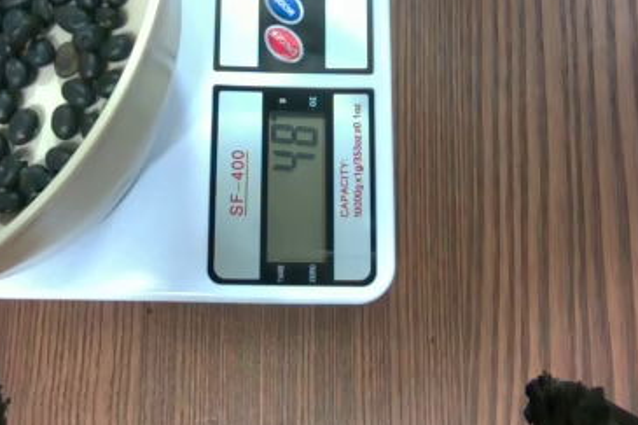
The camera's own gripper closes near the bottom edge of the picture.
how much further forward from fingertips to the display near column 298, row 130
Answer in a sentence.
In the pointing direction, the distance still to close between the jaws and the display near column 298, row 130 is 11.6 cm.
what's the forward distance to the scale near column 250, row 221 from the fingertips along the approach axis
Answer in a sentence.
Looking down the gripper's axis, the fingertips are behind the scale near column 250, row 221 by 9.9 cm.
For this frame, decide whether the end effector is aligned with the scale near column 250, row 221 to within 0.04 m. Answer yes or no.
Yes
